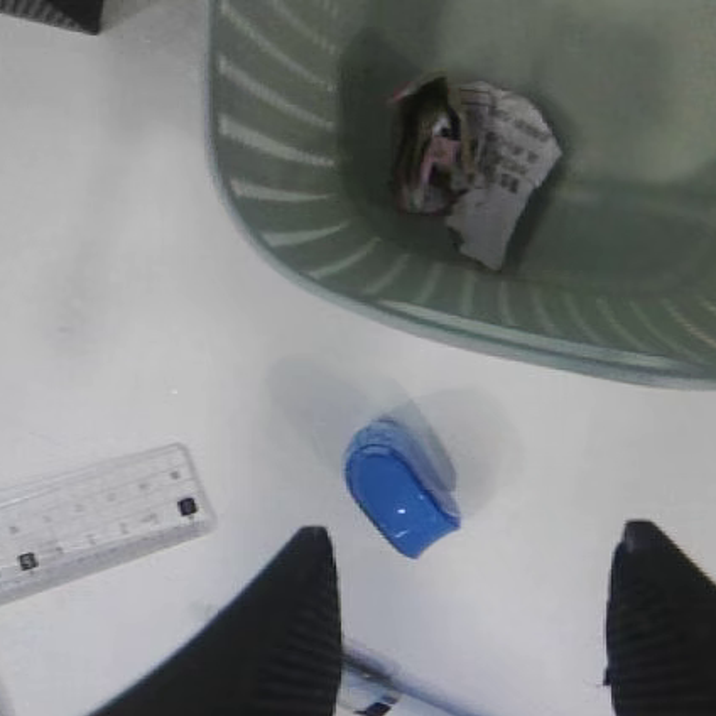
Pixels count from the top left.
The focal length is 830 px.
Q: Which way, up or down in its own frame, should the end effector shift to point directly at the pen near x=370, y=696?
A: For pointing at the pen near x=370, y=696, the required vertical shift in the end effector's frame is down.
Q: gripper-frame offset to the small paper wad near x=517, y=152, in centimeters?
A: Move 1.7 cm right, 3.2 cm up and 14.4 cm forward.
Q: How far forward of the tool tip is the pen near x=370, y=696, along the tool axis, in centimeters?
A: Approximately 9.8 cm.
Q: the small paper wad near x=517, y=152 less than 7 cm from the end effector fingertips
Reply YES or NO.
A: NO
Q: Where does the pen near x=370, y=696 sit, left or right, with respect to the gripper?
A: Looks like left.
